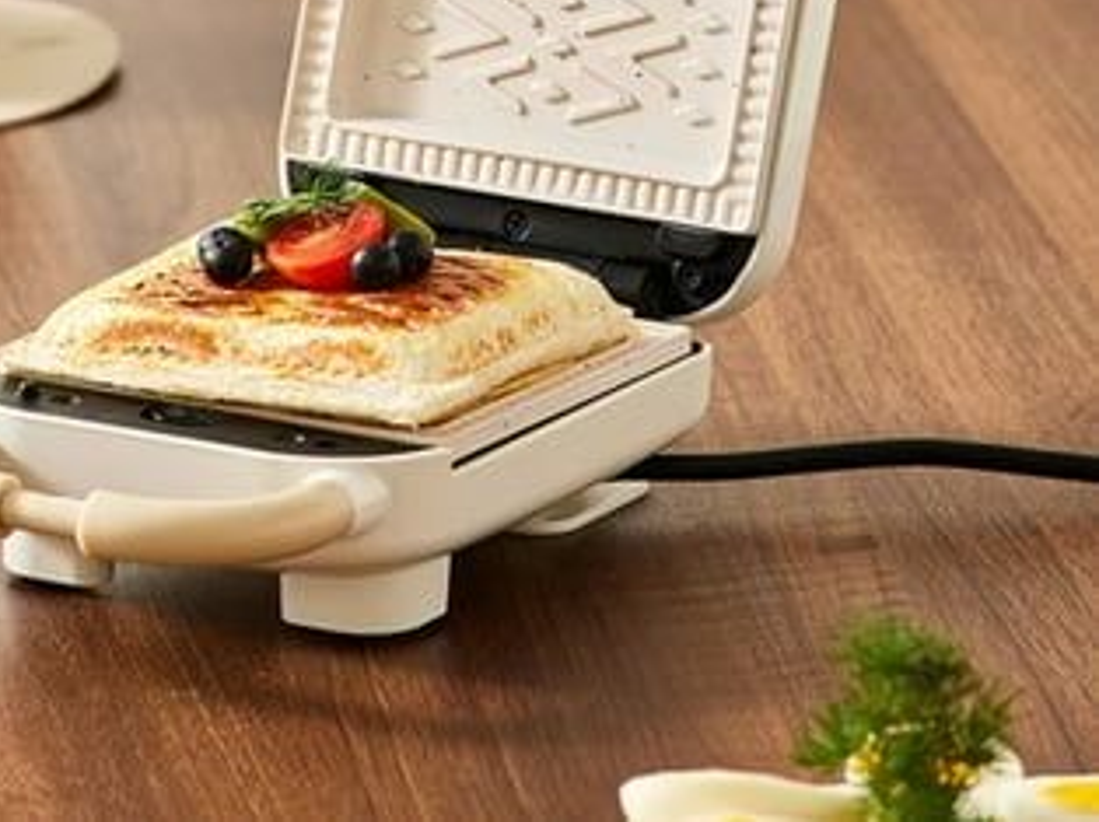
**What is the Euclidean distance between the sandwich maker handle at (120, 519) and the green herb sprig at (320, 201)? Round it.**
About 0.1 meters.

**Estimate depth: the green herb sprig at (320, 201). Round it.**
1.5 meters.

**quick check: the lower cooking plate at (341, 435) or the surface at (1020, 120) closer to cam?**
The closer one is the lower cooking plate at (341, 435).

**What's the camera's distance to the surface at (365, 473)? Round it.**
About 1.5 meters.

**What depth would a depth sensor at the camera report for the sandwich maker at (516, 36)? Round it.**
1.7 meters.

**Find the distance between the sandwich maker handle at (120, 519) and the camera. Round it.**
That's 1.5 meters.

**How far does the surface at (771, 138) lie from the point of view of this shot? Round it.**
Looks like 1.6 meters.

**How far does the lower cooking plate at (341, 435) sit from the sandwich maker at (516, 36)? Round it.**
approx 0.2 meters

